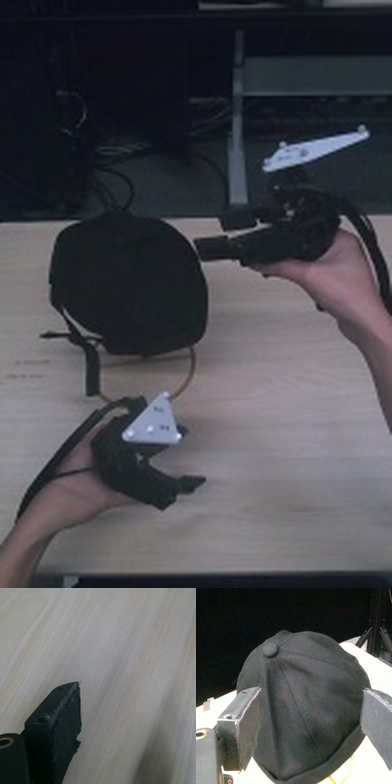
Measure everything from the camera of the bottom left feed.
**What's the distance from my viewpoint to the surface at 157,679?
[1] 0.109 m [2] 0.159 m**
2

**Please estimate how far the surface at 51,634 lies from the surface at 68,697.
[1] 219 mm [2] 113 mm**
2

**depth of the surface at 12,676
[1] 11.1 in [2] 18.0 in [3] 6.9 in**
3

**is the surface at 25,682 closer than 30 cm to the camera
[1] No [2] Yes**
2

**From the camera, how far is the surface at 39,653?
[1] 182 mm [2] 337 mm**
1

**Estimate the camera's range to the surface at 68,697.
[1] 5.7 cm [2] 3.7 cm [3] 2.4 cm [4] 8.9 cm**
4

